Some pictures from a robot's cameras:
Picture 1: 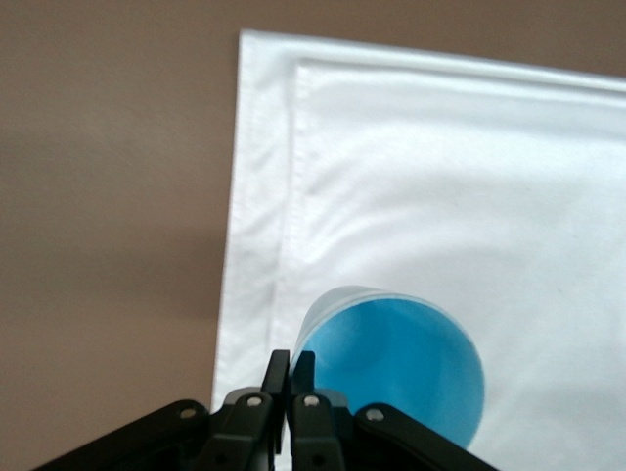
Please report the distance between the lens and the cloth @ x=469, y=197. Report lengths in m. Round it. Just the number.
0.31
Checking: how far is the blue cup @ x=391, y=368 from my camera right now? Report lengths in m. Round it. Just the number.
0.21
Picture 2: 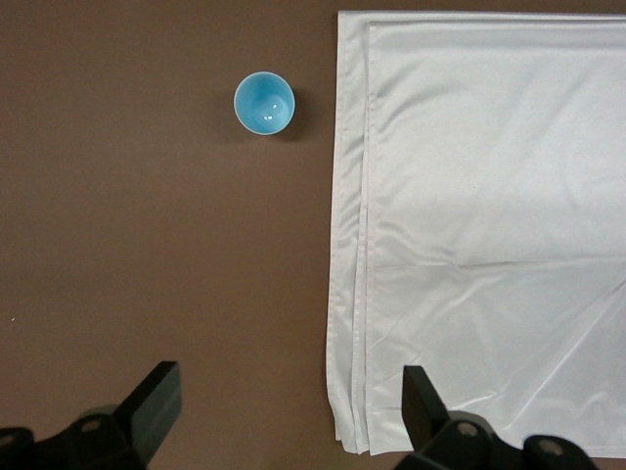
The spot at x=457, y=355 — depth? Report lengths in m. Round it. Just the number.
0.62
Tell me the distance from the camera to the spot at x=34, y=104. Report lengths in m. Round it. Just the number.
0.55
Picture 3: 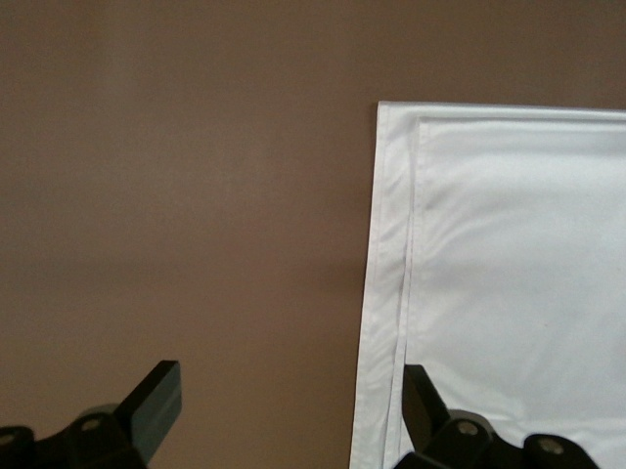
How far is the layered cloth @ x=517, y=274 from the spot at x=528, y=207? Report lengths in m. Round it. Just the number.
0.08
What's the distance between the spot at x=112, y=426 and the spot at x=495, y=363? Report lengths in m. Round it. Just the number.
0.44
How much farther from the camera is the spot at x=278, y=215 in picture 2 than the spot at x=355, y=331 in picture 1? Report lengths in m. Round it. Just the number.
0.36
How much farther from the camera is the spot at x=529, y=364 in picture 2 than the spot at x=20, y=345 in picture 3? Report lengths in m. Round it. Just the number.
0.16
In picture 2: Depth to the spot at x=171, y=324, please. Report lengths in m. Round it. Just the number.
0.61
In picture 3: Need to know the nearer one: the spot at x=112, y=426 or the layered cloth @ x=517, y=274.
spot at x=112, y=426
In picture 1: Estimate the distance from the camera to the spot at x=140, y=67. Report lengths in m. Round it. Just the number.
0.28
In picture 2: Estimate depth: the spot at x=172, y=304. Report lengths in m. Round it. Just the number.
0.60
